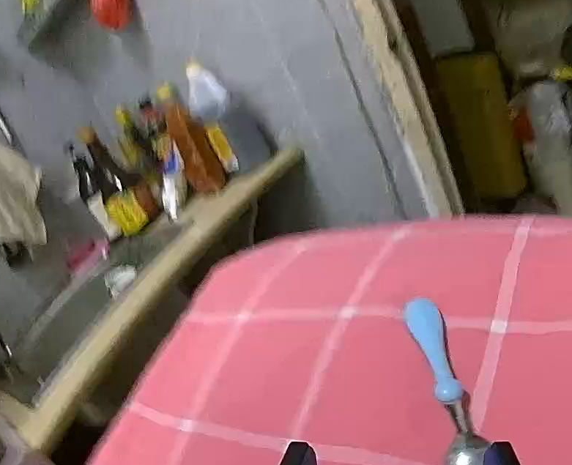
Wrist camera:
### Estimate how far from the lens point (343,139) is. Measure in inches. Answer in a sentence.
Point (343,139) lies at roughly 33.3 in from the camera.

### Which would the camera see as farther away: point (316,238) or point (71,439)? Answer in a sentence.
Comparing point (71,439) and point (316,238), the more distant object is point (71,439).

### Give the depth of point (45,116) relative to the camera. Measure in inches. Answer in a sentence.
The camera sees point (45,116) at a depth of 40.2 in.

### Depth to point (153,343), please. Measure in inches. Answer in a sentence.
The depth of point (153,343) is 27.5 in.

